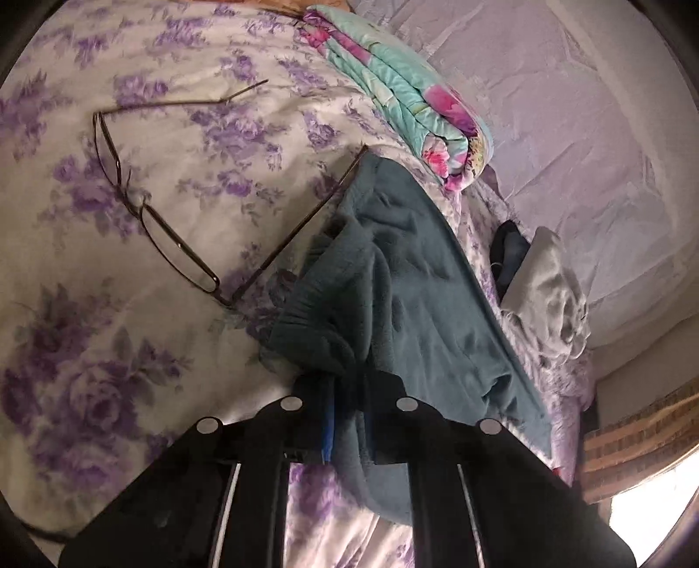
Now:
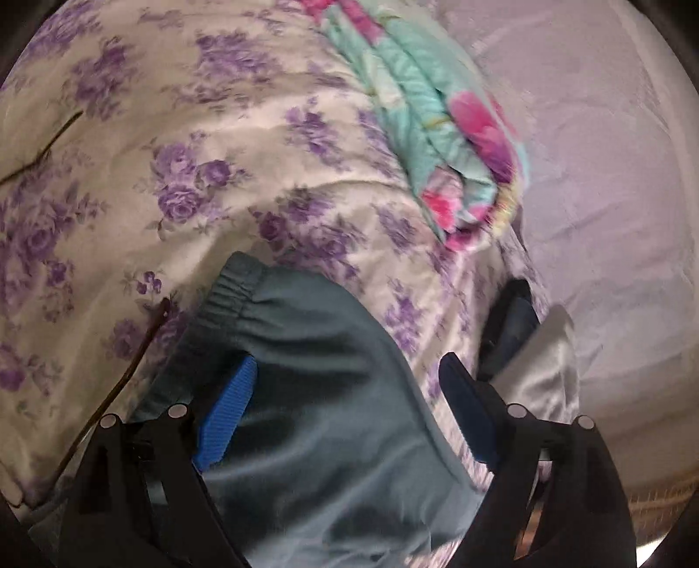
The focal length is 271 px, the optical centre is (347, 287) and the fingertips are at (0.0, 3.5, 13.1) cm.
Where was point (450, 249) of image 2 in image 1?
[449, 189]
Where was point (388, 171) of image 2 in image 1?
[399, 142]
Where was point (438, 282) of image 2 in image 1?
[449, 204]
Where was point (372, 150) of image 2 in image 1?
[386, 131]
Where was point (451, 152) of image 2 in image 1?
[434, 126]
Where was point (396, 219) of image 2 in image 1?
[412, 167]
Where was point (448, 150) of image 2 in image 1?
[432, 125]
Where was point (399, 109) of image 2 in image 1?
[394, 105]
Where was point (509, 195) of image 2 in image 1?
[478, 143]
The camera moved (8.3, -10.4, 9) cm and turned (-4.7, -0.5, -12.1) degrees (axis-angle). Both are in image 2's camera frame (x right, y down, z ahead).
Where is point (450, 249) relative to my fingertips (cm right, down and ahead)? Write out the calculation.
Match in image 1: (449, 189)
Lens distortion: too large to triangulate
Estimated depth ≈ 27.6 cm
Right of the camera ≈ 11.2 cm
Down from the camera ≈ -4.1 cm
From the fingertips = (right, down, depth) − fingertips = (11.2, -4.1, 27.6) − (0.0, 3.5, 13.1) = (11.2, -7.6, 14.5) cm
Would closing now pinch that exact spot? no
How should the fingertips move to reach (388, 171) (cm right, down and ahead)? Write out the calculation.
Match in image 1: (399, 142)
Lens distortion: too large to triangulate
Estimated depth ≈ 22.7 cm
Right of the camera ≈ 3.8 cm
Down from the camera ≈ -10.5 cm
From the fingertips = (right, down, depth) − fingertips = (3.8, -10.5, 22.7) − (0.0, 3.5, 13.1) = (3.8, -14.0, 9.6) cm
Would closing now pinch that exact spot? no
